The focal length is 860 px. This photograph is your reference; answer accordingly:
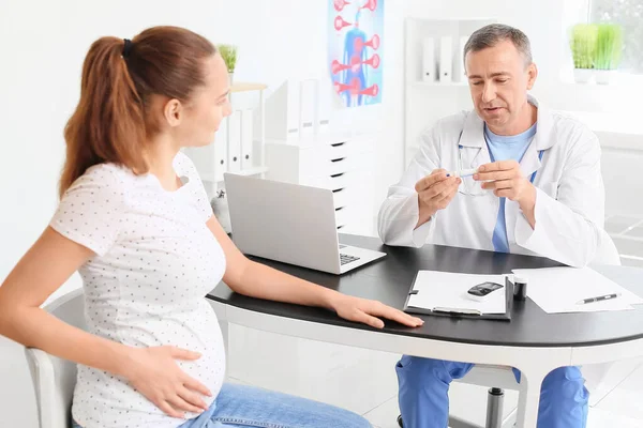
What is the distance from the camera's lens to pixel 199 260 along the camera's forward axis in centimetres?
147

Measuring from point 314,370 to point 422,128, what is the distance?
2733mm

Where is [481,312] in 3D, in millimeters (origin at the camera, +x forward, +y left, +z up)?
(1708, -318, -197)

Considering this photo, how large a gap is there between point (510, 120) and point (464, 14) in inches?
136

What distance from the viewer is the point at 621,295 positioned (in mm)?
1865

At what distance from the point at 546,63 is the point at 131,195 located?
4574mm

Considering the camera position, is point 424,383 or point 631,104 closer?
point 424,383

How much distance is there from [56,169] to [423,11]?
3002 millimetres

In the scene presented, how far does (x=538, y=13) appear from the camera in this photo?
546 cm

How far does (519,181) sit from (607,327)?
0.55 metres

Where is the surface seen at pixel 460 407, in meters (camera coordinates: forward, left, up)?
(2.98, -0.48, -0.67)

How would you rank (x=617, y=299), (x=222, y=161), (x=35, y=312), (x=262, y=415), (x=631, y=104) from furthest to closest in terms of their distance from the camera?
1. (x=631, y=104)
2. (x=222, y=161)
3. (x=617, y=299)
4. (x=262, y=415)
5. (x=35, y=312)

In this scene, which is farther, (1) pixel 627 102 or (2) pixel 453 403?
(1) pixel 627 102

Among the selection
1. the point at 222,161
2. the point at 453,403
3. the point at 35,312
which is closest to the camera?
the point at 35,312

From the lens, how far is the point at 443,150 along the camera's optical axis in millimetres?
2582

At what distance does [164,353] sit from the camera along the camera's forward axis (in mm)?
1417

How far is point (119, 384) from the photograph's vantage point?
1.41 metres

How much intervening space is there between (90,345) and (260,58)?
125 inches

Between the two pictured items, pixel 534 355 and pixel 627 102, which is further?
pixel 627 102

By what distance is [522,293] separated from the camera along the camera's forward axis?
71.1 inches

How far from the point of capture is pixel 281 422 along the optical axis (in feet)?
5.12

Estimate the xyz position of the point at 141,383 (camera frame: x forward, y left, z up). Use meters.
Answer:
(1.39, 0.29, -0.27)

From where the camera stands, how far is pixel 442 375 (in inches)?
82.6
